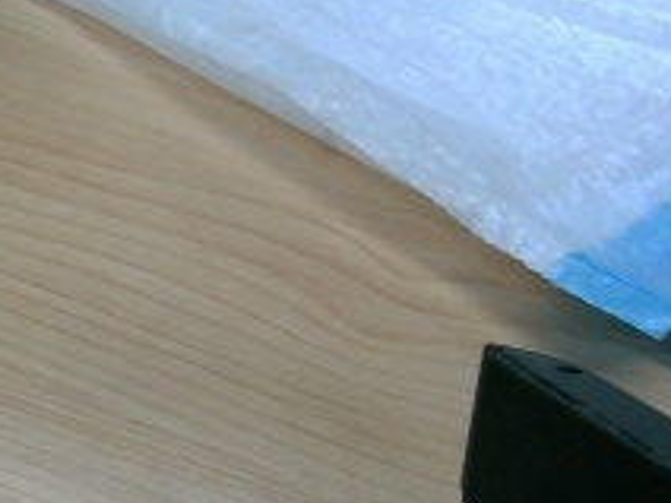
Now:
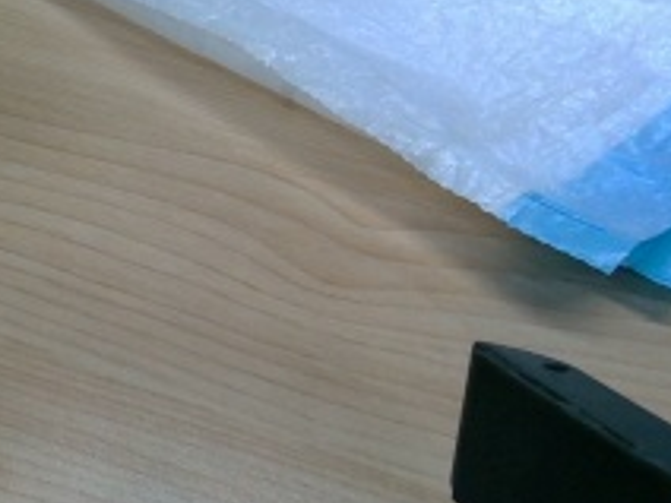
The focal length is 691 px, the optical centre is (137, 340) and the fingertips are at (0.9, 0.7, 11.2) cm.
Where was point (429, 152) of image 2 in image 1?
[473, 207]
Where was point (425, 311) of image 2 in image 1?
[467, 367]
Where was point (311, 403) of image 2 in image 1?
[354, 459]
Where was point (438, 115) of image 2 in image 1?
[481, 167]
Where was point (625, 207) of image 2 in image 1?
out of view
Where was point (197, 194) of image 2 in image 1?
[239, 239]
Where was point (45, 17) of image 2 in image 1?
[88, 54]
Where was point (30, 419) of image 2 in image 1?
[72, 465]
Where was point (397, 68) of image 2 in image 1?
[439, 117]
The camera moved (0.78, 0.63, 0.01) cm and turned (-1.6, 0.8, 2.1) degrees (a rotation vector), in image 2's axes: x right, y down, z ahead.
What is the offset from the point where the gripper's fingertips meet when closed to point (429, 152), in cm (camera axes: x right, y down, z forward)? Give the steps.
In image 1: (473, 207)
Lens distortion: small
Without the rotation = (473, 207) rotated by (1.6, -0.8, -2.1) degrees = (458, 176)
Shift in x = 458 − 429 = 29 px
Pixels from centre = 458 − 137 = 321 px
Depth = (focal length × move right − pixels from centre × move ahead) ÷ shift = (691 × 0.78 − 321 × 0.01) ÷ 29 = (538.98 − 3.21) ÷ 29 = 535.77 ÷ 29 = 18.5 cm
Right of the camera = (x − centre x) × depth ÷ focal length = (429 − 137) × 18.5 ÷ 691 = 7.8 cm
Down from the camera = (y − centre y) × depth ÷ focal length = (152 − 340) × 18.5 ÷ 691 = -5.0 cm
From the fingertips = (right, down, depth) − fingertips = (7.8, -5.0, 18.5) − (0.9, 0.7, 11.2) = (6.9, -5.7, 7.3) cm
Would closing now pinch that exact spot? no
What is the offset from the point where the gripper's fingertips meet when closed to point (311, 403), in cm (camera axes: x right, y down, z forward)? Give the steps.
In image 1: (354, 459)
Lens distortion: small
Without the rotation = (354, 459) rotated by (1.6, -0.8, -2.1) degrees = (346, 431)
Shift in x = 346 − 311 = 35 px
Pixels from centre = 346 − 137 = 209 px
Depth = (focal length × move right − pixels from centre × move ahead) ÷ shift = (691 × 0.78 − 209 × 0.01) ÷ 35 = (538.98 − 2.09) ÷ 35 = 536.89 ÷ 35 = 15.3 cm
Right of the camera = (x − centre x) × depth ÷ focal length = (311 − 137) × 15.3 ÷ 691 = 3.9 cm
Down from the camera = (y − centre y) × depth ÷ focal length = (403 − 340) × 15.3 ÷ 691 = 1.4 cm
From the fingertips = (right, down, depth) − fingertips = (3.9, 1.4, 15.3) − (0.9, 0.7, 11.2) = (3.0, 0.7, 4.1) cm
Would closing now pinch that exact spot? no
